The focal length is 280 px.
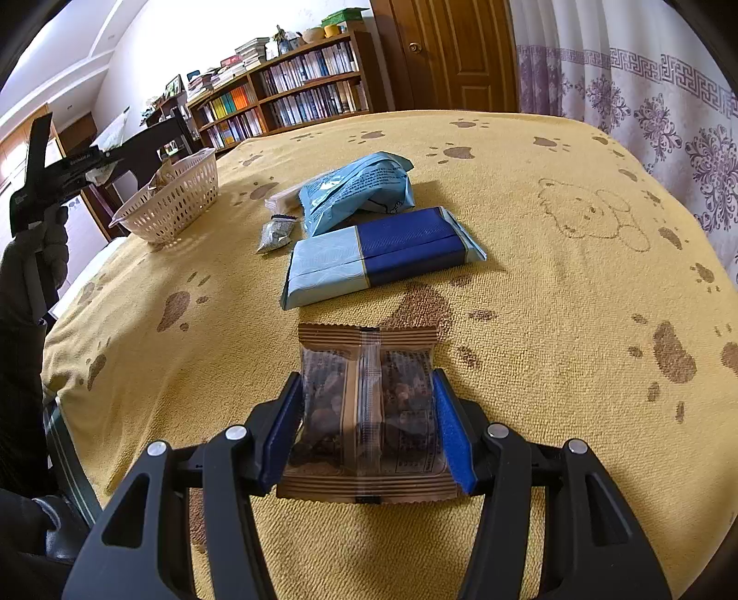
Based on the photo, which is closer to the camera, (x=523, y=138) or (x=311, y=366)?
(x=311, y=366)

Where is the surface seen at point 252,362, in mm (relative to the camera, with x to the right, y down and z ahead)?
(-65, 33, 151)

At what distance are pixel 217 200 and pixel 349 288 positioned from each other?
304 mm

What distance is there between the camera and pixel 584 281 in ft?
0.437

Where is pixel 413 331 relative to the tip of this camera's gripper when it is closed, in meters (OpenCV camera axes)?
(0.021, -0.024, 0.000)

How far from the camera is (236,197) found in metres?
0.331

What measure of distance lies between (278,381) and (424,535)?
0.102 m

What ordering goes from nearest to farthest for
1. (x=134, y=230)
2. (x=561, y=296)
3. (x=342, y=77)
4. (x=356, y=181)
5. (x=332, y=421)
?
(x=332, y=421) → (x=561, y=296) → (x=356, y=181) → (x=134, y=230) → (x=342, y=77)

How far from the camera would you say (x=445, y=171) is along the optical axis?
0.253 m

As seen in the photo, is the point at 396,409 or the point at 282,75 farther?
the point at 282,75

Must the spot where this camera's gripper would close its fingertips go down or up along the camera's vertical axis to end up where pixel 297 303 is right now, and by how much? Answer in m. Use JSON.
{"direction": "up", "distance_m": 0.037}

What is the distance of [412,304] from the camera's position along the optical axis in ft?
0.500

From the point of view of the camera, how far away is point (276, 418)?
8.1 centimetres

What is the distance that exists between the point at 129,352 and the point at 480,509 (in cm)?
27.4

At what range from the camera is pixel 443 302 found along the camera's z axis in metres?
0.149

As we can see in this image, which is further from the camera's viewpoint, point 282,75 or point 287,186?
point 282,75

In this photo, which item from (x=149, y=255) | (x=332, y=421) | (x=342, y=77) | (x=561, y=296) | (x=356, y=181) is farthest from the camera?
(x=342, y=77)

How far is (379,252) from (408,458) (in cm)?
11.2

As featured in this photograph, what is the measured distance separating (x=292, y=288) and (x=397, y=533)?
0.137 metres

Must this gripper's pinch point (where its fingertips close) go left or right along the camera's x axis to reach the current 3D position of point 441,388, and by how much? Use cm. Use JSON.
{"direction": "right", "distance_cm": 2.7}

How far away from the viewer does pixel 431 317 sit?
145mm

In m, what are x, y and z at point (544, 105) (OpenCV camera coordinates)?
(0.784, -0.873, 0.826)

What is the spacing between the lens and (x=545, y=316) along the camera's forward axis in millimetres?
127

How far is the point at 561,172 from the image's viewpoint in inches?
8.63

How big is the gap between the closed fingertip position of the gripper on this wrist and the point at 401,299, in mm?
52

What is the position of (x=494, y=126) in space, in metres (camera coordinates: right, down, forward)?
(0.195, -0.271, 0.338)

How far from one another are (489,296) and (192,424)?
18.2 centimetres
